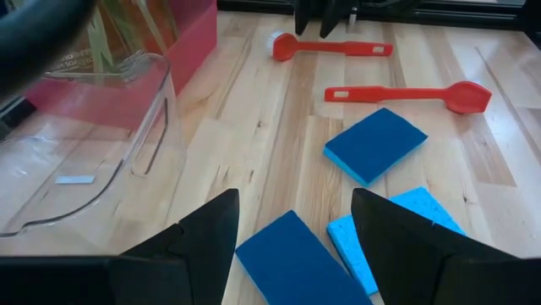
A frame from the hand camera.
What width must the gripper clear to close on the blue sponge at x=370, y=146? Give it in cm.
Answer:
The blue sponge at x=370, y=146: about 6.2 cm.
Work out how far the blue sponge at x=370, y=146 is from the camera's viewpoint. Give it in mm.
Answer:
Around 296 mm.
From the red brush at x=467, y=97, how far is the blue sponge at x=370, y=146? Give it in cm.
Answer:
15.0 cm
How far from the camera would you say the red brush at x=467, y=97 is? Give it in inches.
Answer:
Somewhere near 13.1 in.
